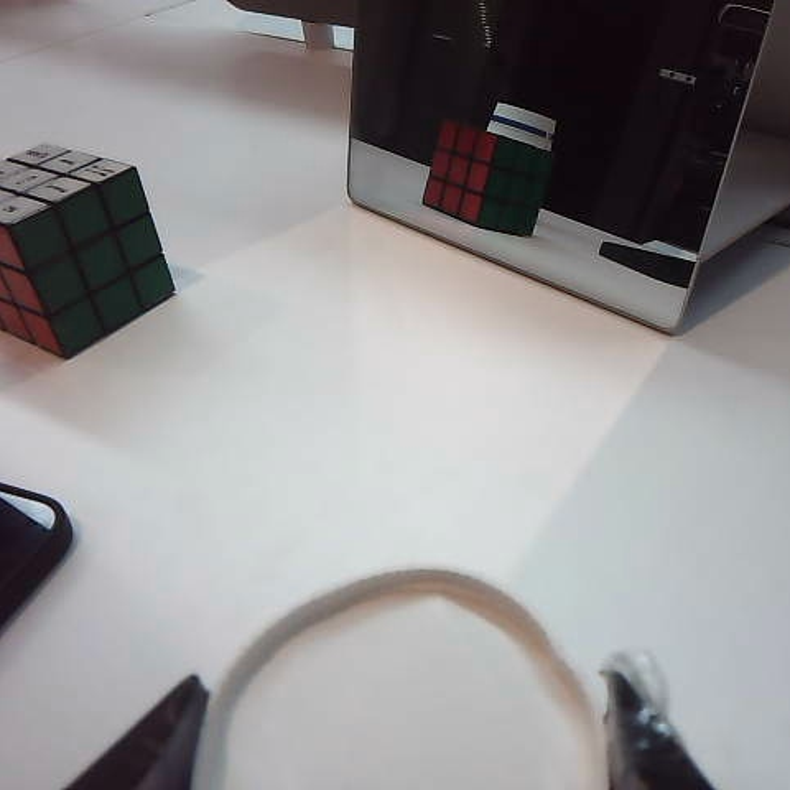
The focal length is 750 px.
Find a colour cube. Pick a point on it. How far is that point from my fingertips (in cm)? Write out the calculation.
Where the fingertips would meet: pixel (411, 684), depth ≈ 9.6 cm
Colour cube: pixel (53, 247), depth ≈ 27.6 cm
Ahead = object depth − fingertip depth = 27.6 − 9.6 = 18.0 cm
Right of the fingertips ≈ -14.8 cm
Down from the fingertips ≈ -9.0 cm
Total distance = √(ahead² + right² + down²) = √(18.0² + (-14.8)² + (-9.0)²) = 25.0 cm
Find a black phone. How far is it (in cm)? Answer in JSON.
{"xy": [9, 535], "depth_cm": 21.6}
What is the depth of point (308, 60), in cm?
57.9
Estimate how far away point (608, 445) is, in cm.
25.5
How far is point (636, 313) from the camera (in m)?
0.31
